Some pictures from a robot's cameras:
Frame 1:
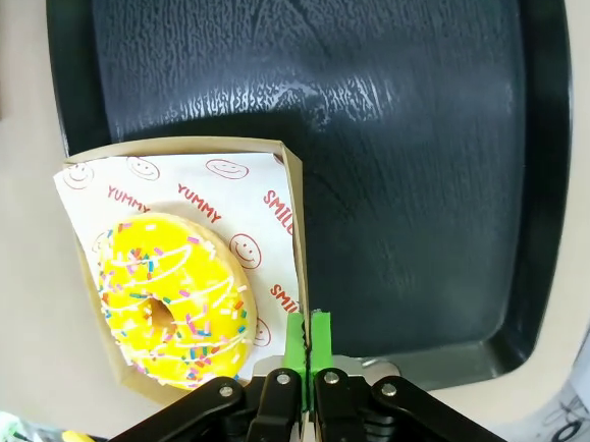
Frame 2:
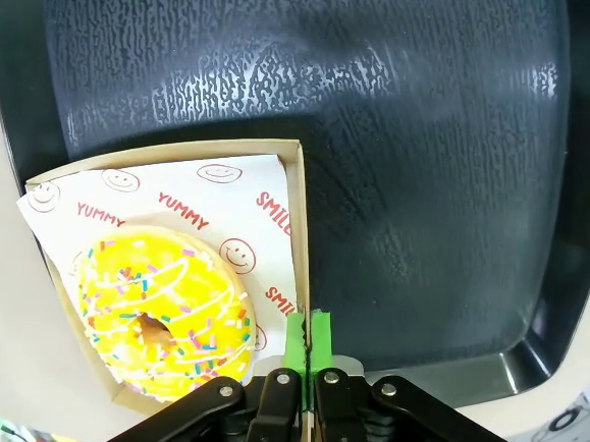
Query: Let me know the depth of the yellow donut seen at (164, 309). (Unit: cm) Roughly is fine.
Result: 14
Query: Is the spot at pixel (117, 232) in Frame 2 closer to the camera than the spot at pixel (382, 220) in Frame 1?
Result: Yes.
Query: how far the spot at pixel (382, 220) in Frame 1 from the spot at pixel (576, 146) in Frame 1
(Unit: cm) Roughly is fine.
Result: 15
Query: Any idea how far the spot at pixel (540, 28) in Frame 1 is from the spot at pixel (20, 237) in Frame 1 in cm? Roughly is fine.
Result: 39
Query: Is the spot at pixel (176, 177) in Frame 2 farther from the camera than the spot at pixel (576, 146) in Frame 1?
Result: No.
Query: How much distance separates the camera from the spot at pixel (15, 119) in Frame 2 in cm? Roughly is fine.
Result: 13
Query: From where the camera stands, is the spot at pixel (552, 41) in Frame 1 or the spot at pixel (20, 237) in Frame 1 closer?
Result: spot at pixel (552, 41) in Frame 1
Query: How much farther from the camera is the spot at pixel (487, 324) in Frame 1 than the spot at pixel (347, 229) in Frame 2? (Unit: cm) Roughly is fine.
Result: 7
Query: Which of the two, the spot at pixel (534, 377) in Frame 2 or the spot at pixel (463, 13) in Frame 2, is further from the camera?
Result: spot at pixel (534, 377) in Frame 2
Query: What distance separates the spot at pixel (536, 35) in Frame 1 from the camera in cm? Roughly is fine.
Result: 16
